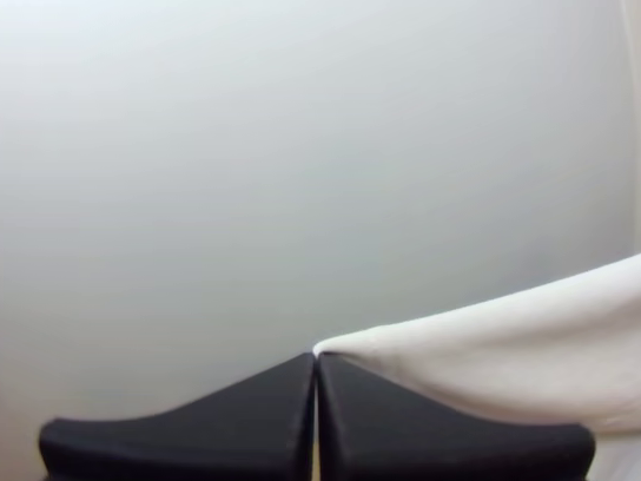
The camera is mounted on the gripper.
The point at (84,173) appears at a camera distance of 54.5cm.
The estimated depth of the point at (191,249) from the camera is 61.6cm.
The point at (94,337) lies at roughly 58.7cm from the camera.
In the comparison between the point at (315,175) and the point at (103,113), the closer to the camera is the point at (103,113).
